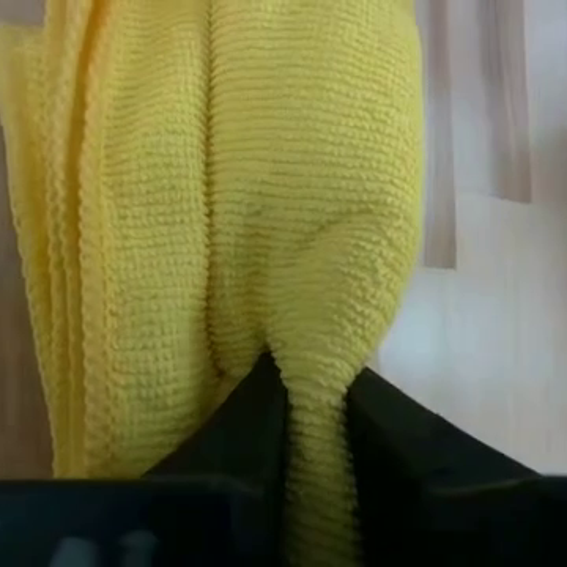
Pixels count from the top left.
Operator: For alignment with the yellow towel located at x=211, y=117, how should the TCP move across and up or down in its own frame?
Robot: You'd go 1.9 centimeters to the left and 5.3 centimeters up.
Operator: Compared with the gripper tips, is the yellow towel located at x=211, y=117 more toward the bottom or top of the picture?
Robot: The yellow towel located at x=211, y=117 is closer to the top edge than the gripper tips.
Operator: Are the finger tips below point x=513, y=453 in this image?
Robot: No.
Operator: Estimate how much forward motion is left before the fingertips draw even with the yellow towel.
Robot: About 0.6 centimeters along the axis.
